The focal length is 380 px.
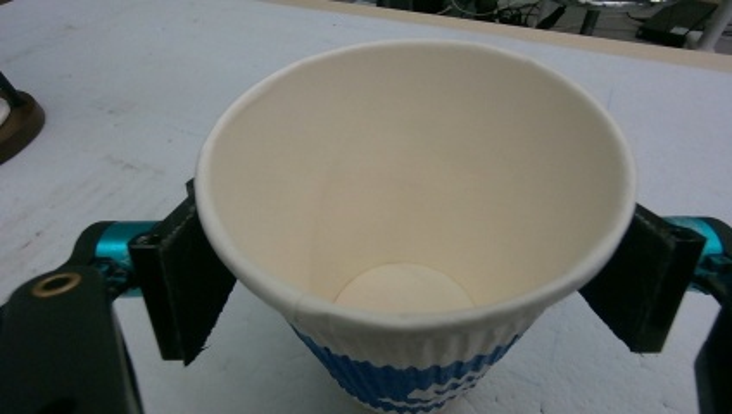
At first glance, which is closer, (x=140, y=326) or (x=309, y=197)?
(x=309, y=197)

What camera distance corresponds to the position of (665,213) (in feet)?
0.554

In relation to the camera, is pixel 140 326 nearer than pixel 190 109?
Yes

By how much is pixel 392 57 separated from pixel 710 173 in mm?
190

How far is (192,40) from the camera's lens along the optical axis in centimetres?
34.2

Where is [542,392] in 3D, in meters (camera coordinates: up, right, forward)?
(-0.061, 0.058, 0.121)

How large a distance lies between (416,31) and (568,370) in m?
0.283

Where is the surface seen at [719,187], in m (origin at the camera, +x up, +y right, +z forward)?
(0.009, 0.168, 0.178)

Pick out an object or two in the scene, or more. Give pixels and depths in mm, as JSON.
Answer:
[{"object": "cup", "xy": [415, 214], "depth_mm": 116}]

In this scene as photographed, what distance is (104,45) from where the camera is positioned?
1.145 ft

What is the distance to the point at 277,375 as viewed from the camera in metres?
0.131

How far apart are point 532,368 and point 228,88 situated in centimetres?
25.7

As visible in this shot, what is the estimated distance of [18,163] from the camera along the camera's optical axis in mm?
229

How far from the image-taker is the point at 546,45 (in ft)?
0.939

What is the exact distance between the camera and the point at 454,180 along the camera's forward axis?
10.3cm

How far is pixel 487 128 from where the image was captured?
0.091 metres

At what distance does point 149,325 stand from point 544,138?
6.05 inches

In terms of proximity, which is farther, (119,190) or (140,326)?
(119,190)
